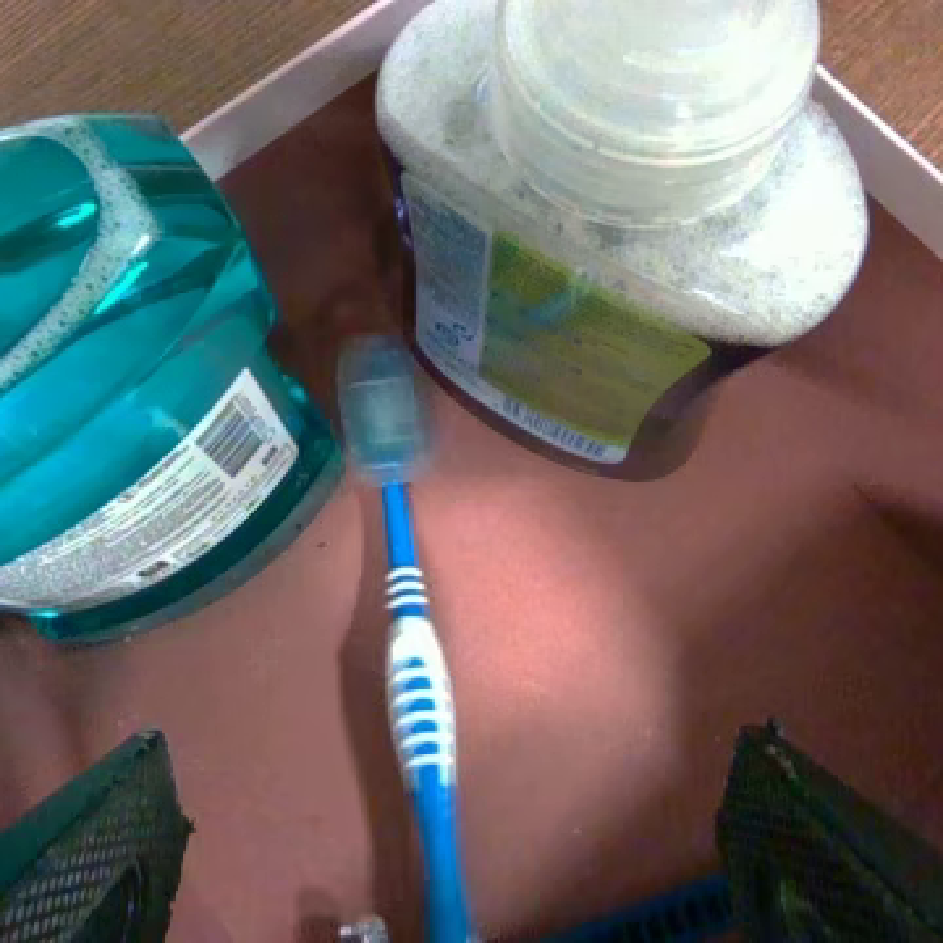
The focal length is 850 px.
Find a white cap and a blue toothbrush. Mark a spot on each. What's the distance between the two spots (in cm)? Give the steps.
White cap: at (656, 100), depth ≈ 10.3 cm
Blue toothbrush: at (409, 629), depth ≈ 20.1 cm
Difference in the image plane ≈ 8.9 cm
Depth difference = 20.1 − 10.3 = 9.8 cm
Total distance = √(difference in the image plane² + depth difference²) = √(8.9² + 9.8²) = 13.2 cm
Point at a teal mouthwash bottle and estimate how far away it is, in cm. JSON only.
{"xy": [66, 394], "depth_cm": 9.3}
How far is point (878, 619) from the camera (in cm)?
21.3
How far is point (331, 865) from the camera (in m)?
0.199
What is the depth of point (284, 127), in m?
0.153
